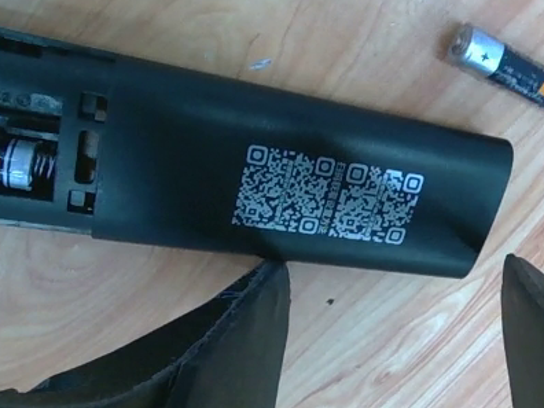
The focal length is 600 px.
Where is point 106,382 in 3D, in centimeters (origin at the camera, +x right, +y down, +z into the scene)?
(-1.9, 2.2, 7.8)

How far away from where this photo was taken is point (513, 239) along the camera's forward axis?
162mm

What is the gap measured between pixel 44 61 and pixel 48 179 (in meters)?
0.022

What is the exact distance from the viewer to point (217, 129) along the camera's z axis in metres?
0.122

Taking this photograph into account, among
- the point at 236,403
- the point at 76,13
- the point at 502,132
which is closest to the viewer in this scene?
the point at 236,403

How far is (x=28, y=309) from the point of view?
0.152 m

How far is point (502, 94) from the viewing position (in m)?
0.142

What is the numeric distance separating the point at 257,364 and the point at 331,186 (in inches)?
1.59

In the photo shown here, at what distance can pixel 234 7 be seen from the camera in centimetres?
12.7

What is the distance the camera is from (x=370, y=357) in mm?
173

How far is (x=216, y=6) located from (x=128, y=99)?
0.027 metres

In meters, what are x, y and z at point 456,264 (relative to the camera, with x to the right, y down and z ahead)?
(0.046, 0.015, 0.144)

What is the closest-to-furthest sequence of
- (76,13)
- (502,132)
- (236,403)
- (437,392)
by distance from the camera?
1. (236,403)
2. (76,13)
3. (502,132)
4. (437,392)

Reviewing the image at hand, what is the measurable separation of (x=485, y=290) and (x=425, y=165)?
0.193ft

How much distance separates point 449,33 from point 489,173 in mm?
34

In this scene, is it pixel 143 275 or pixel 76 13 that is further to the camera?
pixel 143 275

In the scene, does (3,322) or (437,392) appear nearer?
(3,322)

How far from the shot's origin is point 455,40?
0.427 feet

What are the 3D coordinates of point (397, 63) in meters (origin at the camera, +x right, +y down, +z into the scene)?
(0.029, -0.033, 0.136)

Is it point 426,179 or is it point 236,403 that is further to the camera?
point 426,179

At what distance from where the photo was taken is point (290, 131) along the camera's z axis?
12.4 cm

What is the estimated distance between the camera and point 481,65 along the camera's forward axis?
0.417 ft

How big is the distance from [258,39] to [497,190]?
0.065m
